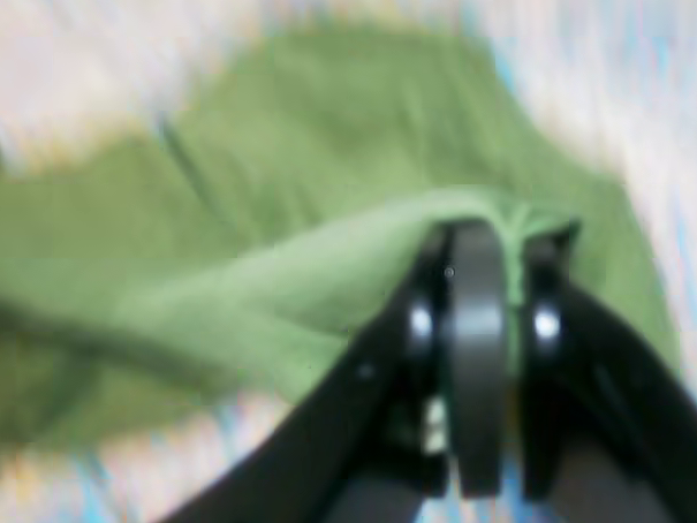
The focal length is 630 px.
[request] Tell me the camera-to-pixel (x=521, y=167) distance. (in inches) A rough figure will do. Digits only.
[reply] 14
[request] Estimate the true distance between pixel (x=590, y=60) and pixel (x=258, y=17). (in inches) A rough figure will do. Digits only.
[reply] 10
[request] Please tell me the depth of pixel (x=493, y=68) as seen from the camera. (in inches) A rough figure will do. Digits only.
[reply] 15
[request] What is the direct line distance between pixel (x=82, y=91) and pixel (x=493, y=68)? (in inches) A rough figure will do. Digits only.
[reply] 13
